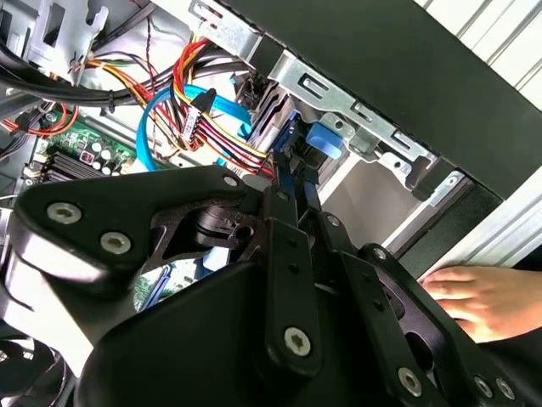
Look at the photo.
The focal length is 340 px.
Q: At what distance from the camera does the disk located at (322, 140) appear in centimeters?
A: 14.9cm.
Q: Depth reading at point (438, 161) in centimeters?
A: 14.9cm.
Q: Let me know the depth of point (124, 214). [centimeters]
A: 7.6cm.
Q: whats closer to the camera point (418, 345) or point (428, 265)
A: Point (418, 345).
